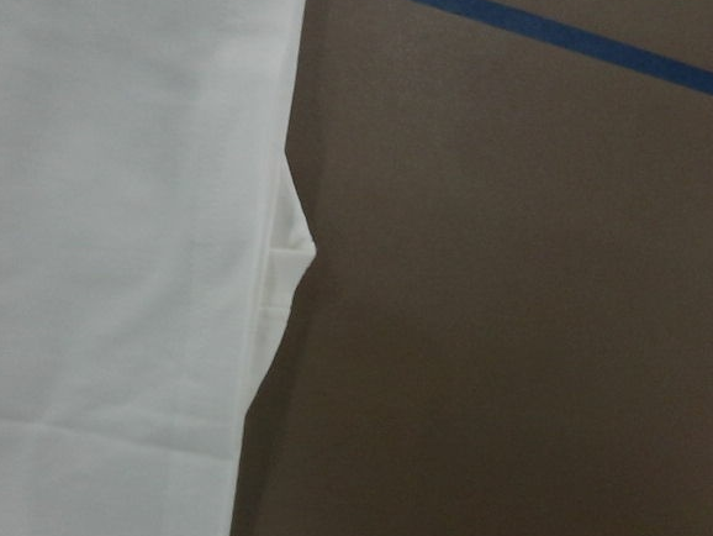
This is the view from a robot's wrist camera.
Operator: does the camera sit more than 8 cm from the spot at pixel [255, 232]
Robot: yes
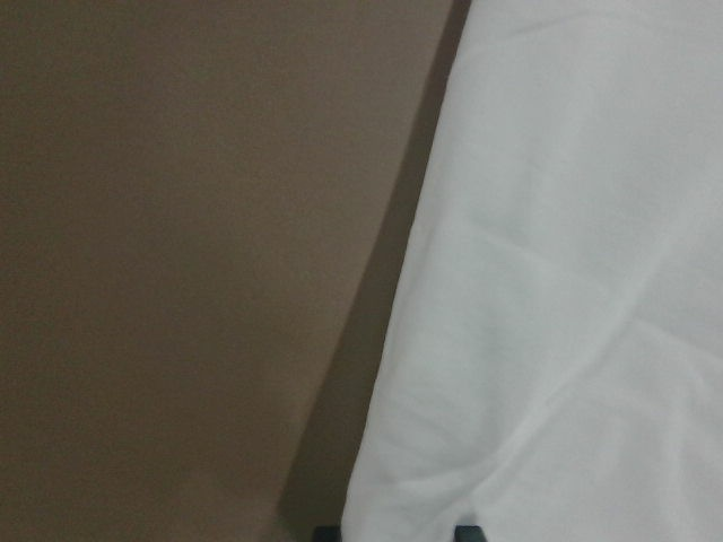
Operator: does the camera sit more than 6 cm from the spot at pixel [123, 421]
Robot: yes
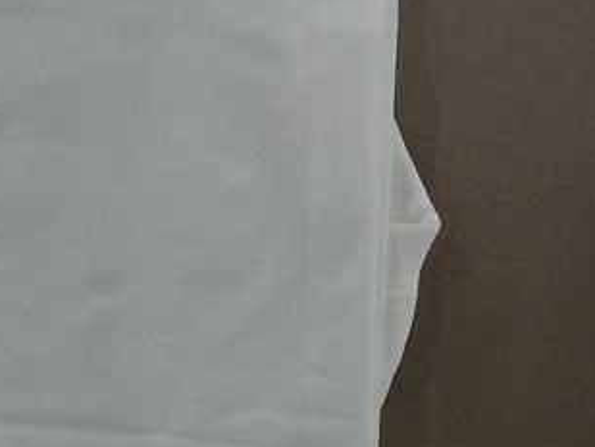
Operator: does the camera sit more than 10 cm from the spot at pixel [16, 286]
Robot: yes
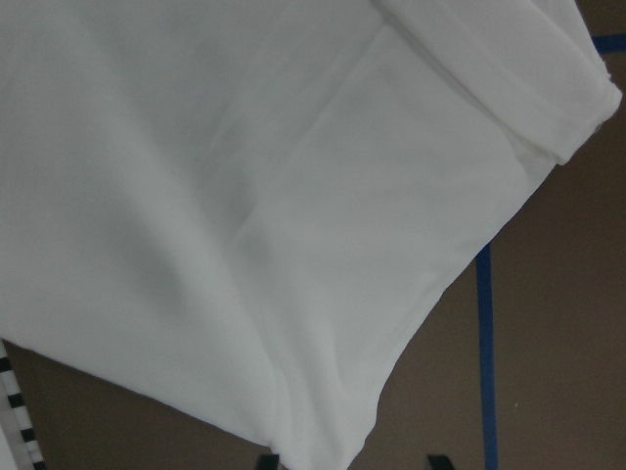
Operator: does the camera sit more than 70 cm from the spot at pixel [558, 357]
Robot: no
